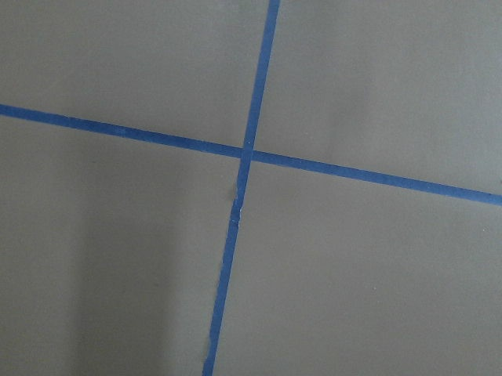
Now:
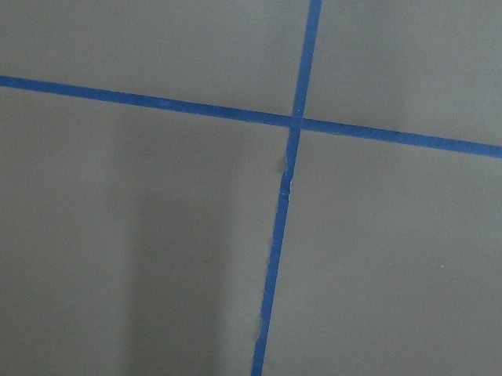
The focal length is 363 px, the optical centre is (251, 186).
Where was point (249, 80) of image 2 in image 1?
[203, 112]
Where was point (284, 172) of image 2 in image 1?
[234, 200]
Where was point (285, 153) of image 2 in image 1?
[235, 182]
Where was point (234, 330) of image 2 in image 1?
[183, 352]
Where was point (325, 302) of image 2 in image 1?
[270, 323]
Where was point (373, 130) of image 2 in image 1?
[316, 163]
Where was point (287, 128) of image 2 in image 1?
[238, 159]
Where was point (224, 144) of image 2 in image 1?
[178, 172]
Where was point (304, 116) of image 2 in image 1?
[254, 148]
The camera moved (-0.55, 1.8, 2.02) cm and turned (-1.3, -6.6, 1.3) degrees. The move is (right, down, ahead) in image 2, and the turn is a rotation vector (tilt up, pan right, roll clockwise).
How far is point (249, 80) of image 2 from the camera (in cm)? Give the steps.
Match in image 1: (203, 112)
Lens distortion: small
With the camera's turn undone = (203, 112) rotated by (1.3, 6.6, -1.3) degrees = (243, 105)
Parallax in y = 105 − 80 = 25 px
Pixels from centre = 105 − 186 = -81 px
Depth = (focal length × move down − pixels from centre × move ahead) / parallax = (363 × 1.8 − (-81) × 2.02) / 25 = (653.4 − (-163.62)) / 25 = 817.02 / 25 = 32.7 cm
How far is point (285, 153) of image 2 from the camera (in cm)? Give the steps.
Match in image 1: (235, 182)
Lens distortion: small
With the camera's turn undone = (235, 182) rotated by (1.3, 6.6, -1.3) degrees = (277, 174)
Parallax in y = 174 − 153 = 21 px
Pixels from centre = 174 − 186 = -12 px
Depth = (focal length × move down − pixels from centre × move ahead) / parallax = (363 × 1.8 − (-12) × 2.02) / 21 = (653.4 − (-24.24)) / 21 = 677.64 / 21 = 32.3 cm
